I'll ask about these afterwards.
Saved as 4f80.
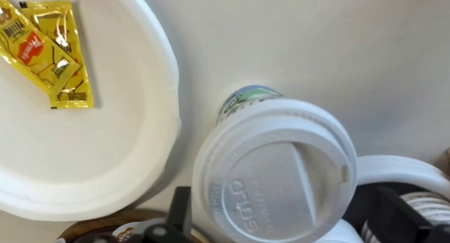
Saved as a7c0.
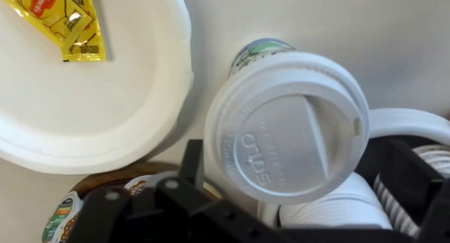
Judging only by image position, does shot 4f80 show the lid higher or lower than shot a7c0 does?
Lower
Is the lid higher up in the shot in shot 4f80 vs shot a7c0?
No
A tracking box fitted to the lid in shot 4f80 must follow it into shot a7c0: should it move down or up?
Up
